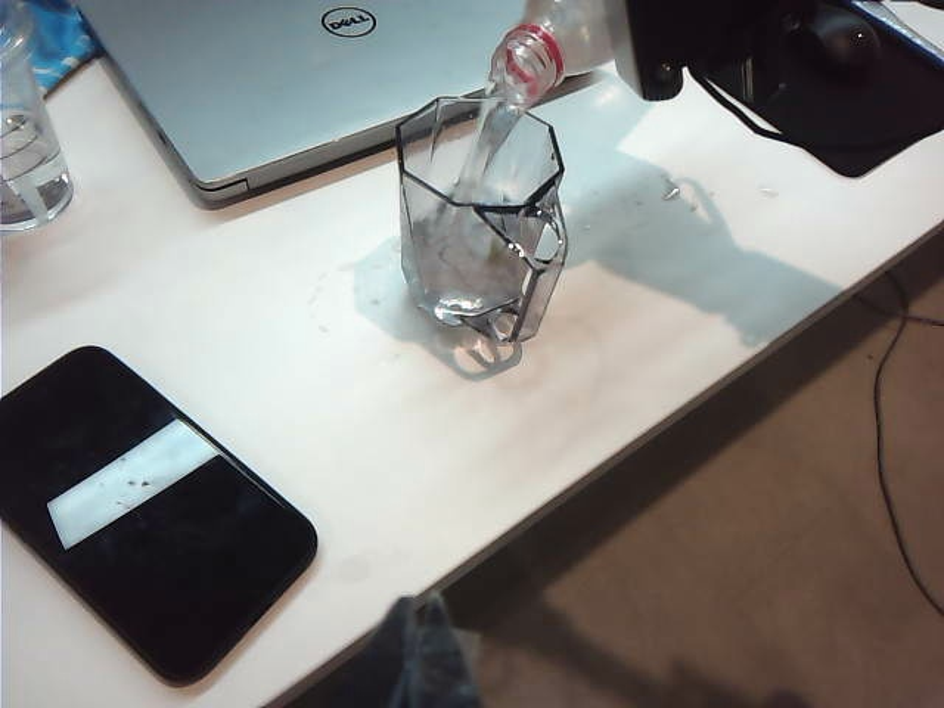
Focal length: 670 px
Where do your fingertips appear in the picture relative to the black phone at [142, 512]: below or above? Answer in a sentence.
In the picture, the fingertips are below the black phone at [142, 512].
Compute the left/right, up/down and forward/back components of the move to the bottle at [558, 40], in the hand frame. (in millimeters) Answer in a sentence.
The move that takes the tool tip to the bottle at [558, 40], in its own frame, is 41 millimetres to the right, 56 millimetres up and 285 millimetres forward.
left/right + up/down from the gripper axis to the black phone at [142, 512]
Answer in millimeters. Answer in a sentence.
To line the gripper up with the black phone at [142, 512] in its own frame, it should move 143 millimetres to the left and 125 millimetres down.
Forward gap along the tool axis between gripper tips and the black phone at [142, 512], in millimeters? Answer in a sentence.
The forward offset of the black phone at [142, 512] from the gripper's fingertips along the gripper's axis is 160 millimetres.
